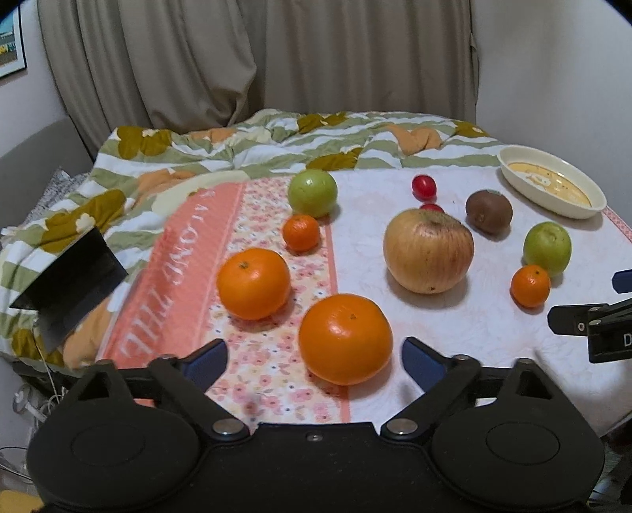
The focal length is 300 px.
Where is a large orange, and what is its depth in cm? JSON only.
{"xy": [345, 335], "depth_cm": 16.3}
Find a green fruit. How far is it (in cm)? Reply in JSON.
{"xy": [312, 191], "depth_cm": 29.4}
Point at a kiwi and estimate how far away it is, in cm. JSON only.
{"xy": [490, 212], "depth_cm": 26.0}
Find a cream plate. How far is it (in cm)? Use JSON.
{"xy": [510, 155], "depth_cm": 38.5}
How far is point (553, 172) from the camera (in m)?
0.375
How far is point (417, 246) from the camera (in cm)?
19.5
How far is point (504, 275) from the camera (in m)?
0.237
